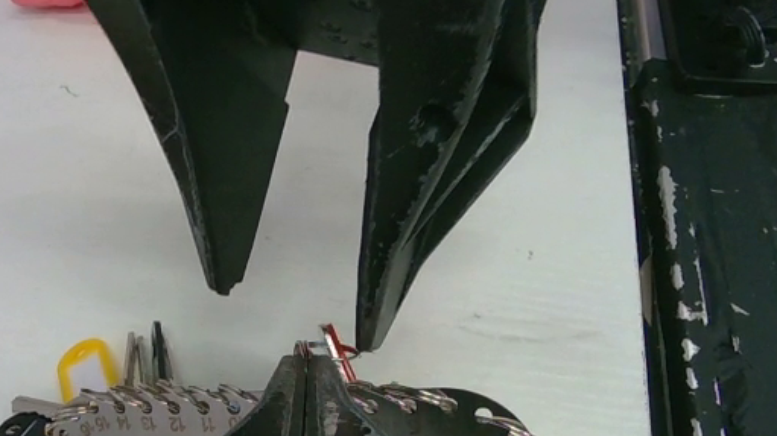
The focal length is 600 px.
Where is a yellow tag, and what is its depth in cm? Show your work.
Location: (85, 366)
Edges: (58, 376), (113, 359)
Size in pixels = √((113 - 58)² + (376 - 359)²) = 58 px
True size ≈ 2.4 cm
Depth = focal length × true size / size in pixels = 600 × 2.4 / 58 = 24.8 cm
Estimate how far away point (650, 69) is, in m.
0.306
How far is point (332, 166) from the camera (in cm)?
29.3
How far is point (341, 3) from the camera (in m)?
0.135
